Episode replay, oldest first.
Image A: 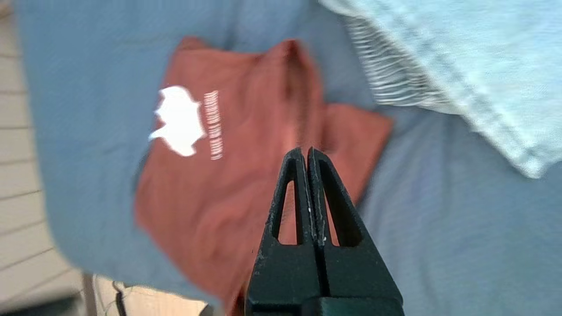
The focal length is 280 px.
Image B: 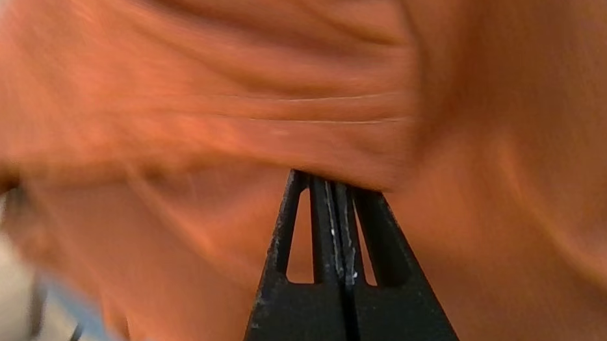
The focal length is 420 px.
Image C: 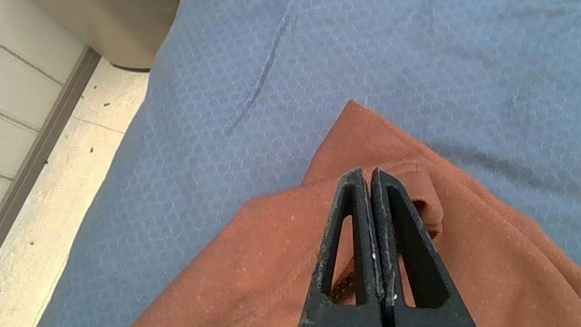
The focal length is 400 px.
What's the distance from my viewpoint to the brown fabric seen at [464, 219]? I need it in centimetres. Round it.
17 cm.
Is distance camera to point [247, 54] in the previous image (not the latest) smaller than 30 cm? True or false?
True.
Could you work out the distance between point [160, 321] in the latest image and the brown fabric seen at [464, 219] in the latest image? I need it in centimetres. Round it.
15 cm.
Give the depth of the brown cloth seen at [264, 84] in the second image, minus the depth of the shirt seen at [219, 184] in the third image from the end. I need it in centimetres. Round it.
-19 cm.
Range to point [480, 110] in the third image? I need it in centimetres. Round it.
23 cm.
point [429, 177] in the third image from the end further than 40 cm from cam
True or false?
False.
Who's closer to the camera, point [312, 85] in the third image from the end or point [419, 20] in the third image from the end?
Point [419, 20] in the third image from the end.
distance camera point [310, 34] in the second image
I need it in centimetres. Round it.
13 cm.
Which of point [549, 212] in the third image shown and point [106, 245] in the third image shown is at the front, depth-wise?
Point [549, 212] in the third image shown.
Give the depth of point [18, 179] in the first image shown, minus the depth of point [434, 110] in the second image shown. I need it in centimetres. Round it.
96 cm.
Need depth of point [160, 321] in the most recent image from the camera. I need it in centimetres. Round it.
20 cm.
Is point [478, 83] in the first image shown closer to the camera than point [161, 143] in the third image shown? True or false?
True.
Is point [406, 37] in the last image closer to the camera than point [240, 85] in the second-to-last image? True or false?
False.
